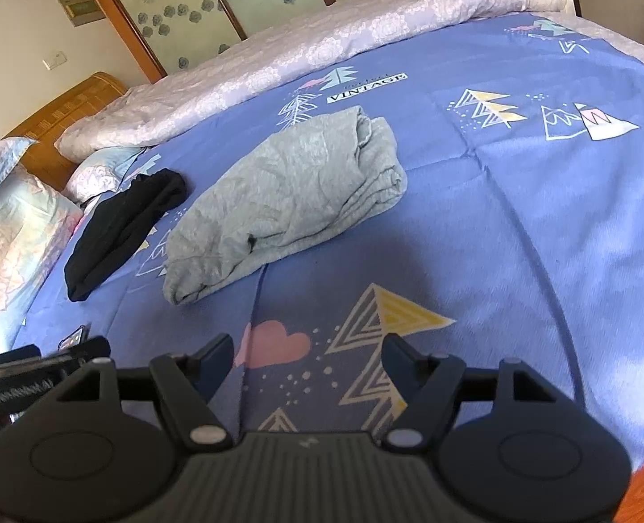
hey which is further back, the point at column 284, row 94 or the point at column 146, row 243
the point at column 284, row 94
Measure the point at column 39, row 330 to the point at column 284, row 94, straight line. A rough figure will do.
30 inches
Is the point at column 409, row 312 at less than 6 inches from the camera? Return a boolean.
false
